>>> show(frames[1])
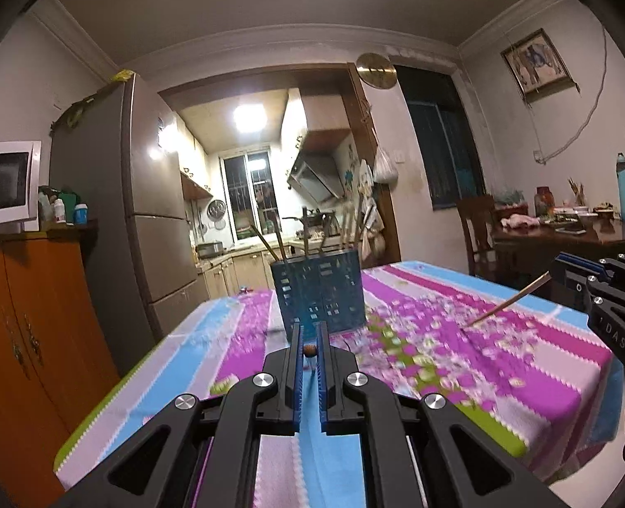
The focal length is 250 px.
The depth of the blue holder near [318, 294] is 0.41 m.
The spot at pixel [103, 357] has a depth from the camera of 0.68 m.
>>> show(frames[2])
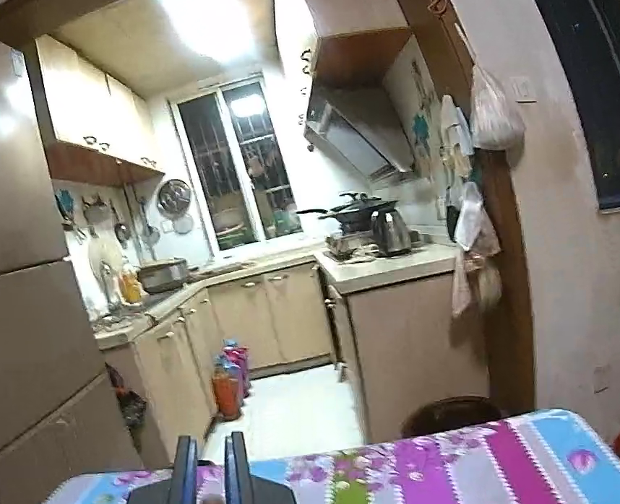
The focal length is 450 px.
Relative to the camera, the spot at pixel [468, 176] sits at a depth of 1.37 m.
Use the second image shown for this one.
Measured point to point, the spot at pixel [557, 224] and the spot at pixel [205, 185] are 2.74 m apart.
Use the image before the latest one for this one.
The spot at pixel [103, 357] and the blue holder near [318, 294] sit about 0.93 m from each other.
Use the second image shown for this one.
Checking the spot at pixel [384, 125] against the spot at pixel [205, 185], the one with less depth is the spot at pixel [384, 125].
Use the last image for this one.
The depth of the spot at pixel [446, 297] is 1.56 m.
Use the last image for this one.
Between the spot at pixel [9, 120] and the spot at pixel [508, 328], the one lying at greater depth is the spot at pixel [508, 328].
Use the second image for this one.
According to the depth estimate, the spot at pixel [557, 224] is 1.28 m from the camera.
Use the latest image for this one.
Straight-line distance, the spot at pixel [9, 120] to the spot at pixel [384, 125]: 1.68 m.
